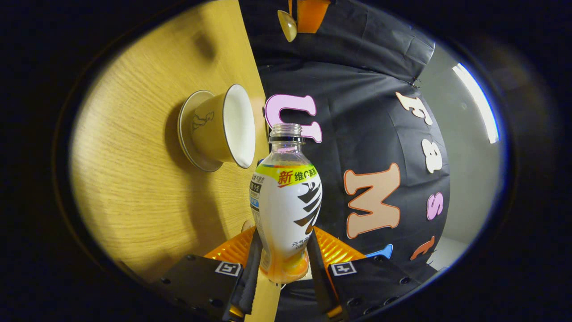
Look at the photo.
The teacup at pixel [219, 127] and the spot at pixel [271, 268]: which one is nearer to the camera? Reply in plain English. The teacup at pixel [219, 127], by the look of it.
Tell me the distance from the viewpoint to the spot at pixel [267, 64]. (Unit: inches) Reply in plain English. Approximately 25 inches.
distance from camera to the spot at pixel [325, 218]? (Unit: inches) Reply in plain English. Its depth is about 24 inches.
